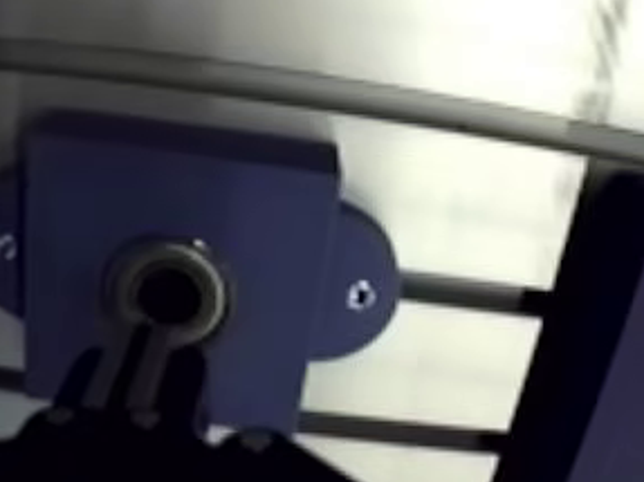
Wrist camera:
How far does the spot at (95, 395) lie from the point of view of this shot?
From the lens, the spot at (95, 395) is about 146 mm away.

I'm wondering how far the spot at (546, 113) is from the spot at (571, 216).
Taking depth into account, the spot at (571, 216) and the spot at (546, 113) are 30 mm apart.

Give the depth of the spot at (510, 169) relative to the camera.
The distance from the camera to the spot at (510, 169) is 224 mm.

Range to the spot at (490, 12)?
The camera sees the spot at (490, 12) at a depth of 207 mm.

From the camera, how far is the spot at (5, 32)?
The z-distance from the camera to the spot at (5, 32) is 205 mm.

